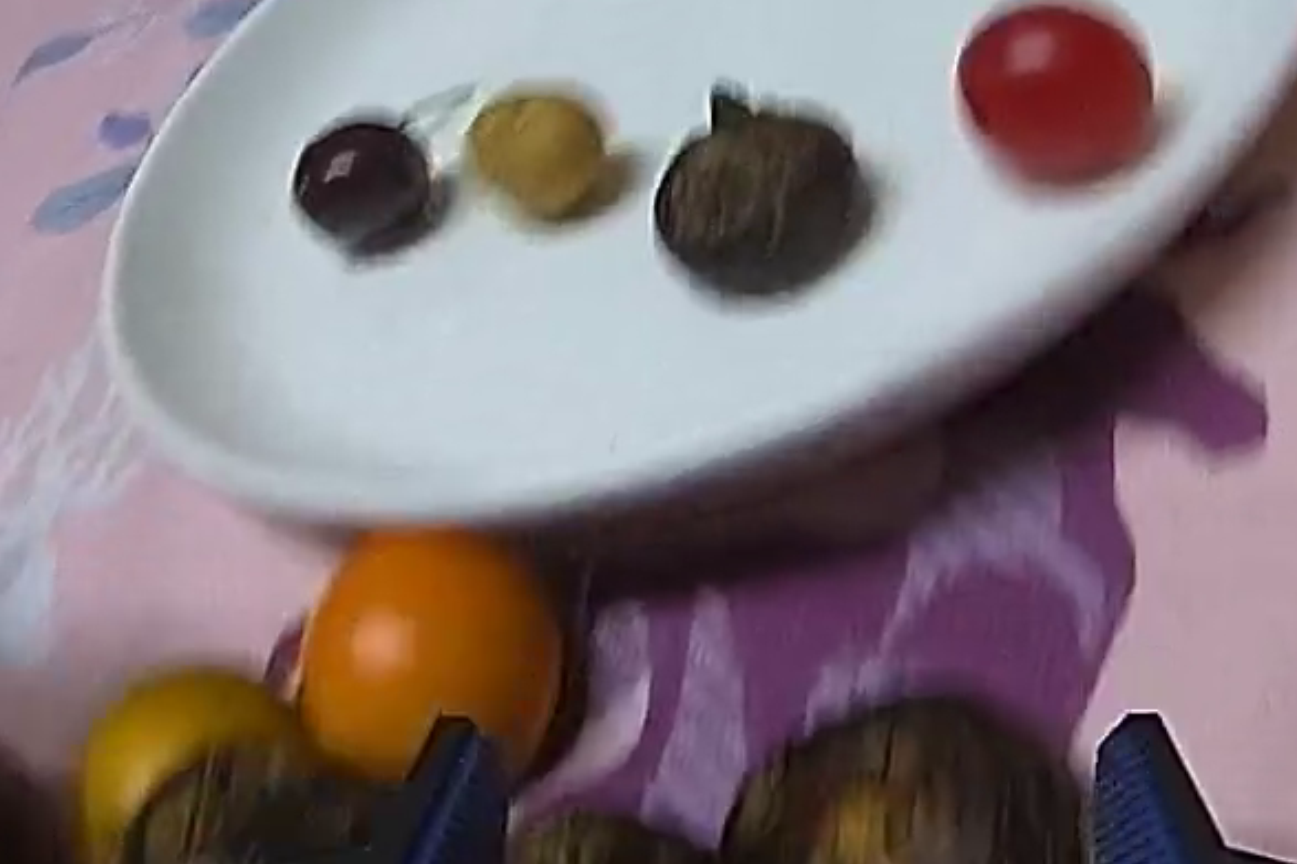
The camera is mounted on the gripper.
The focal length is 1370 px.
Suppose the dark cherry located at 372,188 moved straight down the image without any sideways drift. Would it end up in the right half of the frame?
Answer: no
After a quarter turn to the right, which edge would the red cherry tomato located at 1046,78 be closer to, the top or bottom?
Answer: bottom
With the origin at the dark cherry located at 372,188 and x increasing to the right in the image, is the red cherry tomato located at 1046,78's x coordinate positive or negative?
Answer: positive
